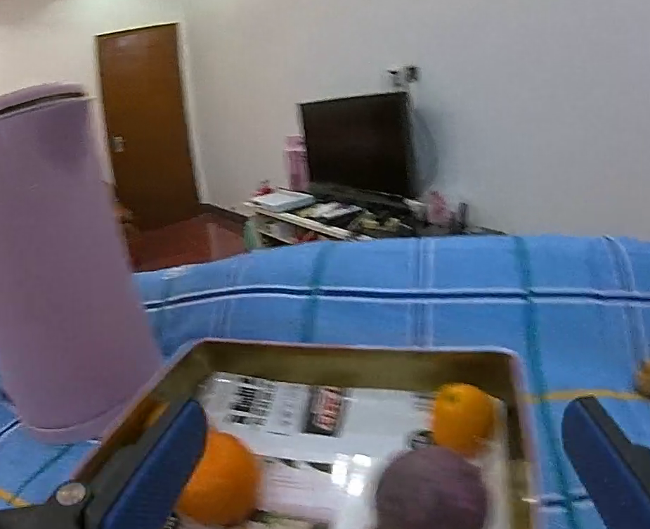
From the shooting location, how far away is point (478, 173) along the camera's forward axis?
5.058ft

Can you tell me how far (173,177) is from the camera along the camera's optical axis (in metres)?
4.17

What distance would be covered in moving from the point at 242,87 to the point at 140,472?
3.33 metres

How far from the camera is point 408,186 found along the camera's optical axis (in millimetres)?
1703

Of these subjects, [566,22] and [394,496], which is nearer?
[394,496]

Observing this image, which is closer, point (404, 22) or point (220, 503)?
point (220, 503)

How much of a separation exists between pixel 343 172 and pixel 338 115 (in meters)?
0.28

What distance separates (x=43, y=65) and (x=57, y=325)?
4315 mm

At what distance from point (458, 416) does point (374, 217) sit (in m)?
1.59

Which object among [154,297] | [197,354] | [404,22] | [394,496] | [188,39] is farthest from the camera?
[188,39]

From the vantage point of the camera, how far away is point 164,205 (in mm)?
4175

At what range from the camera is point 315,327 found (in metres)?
0.31

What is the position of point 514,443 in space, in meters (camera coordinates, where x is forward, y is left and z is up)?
(0.169, -0.084, -0.082)

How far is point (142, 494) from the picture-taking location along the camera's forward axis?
0.237ft

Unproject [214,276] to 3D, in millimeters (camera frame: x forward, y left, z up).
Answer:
(367, 97, -10)

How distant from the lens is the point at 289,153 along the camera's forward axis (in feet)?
8.02

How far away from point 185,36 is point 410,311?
456.1 cm

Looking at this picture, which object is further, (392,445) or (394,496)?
(392,445)

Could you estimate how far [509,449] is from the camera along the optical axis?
0.583ft

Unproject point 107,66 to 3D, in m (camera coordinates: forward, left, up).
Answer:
(3.517, 2.182, 1.915)

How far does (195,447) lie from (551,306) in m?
0.26

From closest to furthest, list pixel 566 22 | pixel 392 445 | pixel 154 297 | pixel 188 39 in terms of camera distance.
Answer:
1. pixel 392 445
2. pixel 154 297
3. pixel 566 22
4. pixel 188 39

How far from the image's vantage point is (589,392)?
221 millimetres
